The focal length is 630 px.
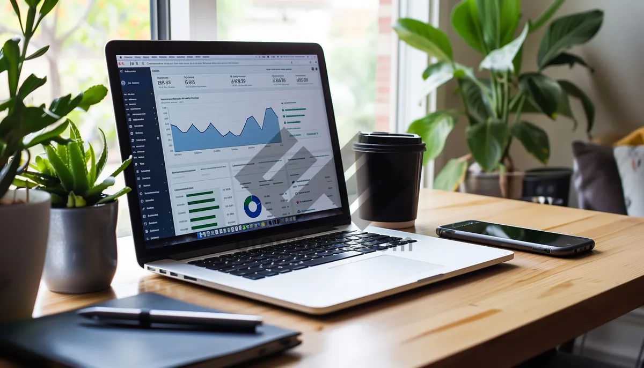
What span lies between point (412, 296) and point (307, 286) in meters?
0.12

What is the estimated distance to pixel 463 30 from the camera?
214 cm

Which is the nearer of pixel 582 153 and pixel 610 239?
pixel 610 239

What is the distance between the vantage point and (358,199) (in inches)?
44.8

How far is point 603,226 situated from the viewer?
1143 mm

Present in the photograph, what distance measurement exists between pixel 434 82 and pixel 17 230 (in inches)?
64.5

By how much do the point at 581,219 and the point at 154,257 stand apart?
806mm

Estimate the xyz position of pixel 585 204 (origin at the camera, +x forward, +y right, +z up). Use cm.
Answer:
(203, 84, -6)

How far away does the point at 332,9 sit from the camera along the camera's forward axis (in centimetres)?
204

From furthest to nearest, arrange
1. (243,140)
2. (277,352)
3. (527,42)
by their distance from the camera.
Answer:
(527,42) > (243,140) > (277,352)

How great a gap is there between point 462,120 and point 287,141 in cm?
156

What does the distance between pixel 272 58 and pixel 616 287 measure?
60cm

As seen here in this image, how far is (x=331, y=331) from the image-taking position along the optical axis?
616 mm

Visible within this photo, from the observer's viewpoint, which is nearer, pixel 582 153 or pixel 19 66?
pixel 19 66

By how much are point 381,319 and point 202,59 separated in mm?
481

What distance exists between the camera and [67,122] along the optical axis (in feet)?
2.17

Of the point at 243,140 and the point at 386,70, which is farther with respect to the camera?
the point at 386,70

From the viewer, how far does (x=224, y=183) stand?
0.91 metres

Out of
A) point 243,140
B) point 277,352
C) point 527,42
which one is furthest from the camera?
point 527,42

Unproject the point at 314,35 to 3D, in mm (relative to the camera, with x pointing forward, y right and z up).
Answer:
(2008, -25, 472)

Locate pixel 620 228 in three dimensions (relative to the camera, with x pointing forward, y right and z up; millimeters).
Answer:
(1123, 529, -79)

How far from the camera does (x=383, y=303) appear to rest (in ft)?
2.30

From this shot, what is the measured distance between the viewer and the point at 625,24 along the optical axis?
2.29m
